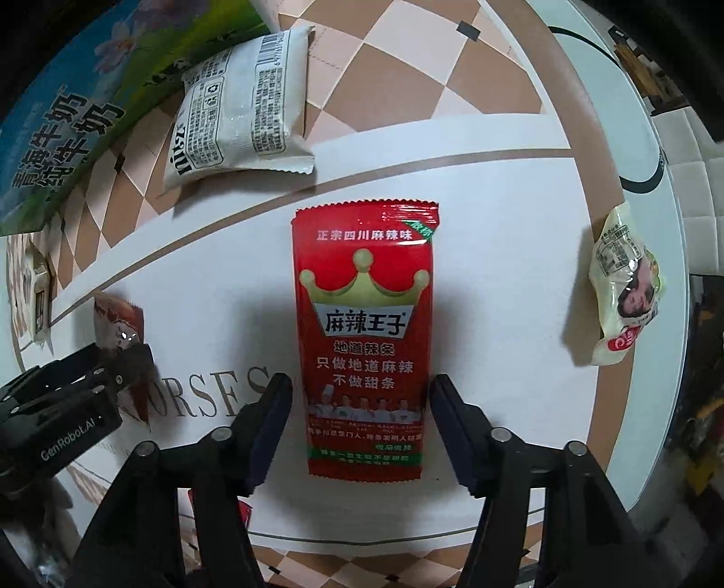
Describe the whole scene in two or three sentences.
Seen from above, a tabletop with a white area and a brown-and-cream diamond pattern holds several packaged foods, including a red packet in the middle, a white packet and a large blue-and-green package at the upper left, and a pale packet on the right. Black gripper fingers come in from the bottom, and another black device labelled GenRobot.AI is at the left. Cluttered surroundings are partly visible beyond the table's right edge.

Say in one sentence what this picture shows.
A pair of black robotic grippers reaches toward a red snack packet with a crown design, lying on a patterned tabletop among other packages.

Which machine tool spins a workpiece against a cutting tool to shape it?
A lathe

What's the length of the vector from the red spicy-strip packet at (362,317) to the white packet at (240,104)? Round it. Spell it out.
Eleven centimetres.

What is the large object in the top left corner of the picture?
It is a blue and green milk package with Chinese lettering.

depth of the spot at (126,289)
Round it. Spell it out.
Thirteen centimetres.

distance camera the red spicy-strip packet at (362,317)
Round it. Spell it out.
Eleven centimetres.

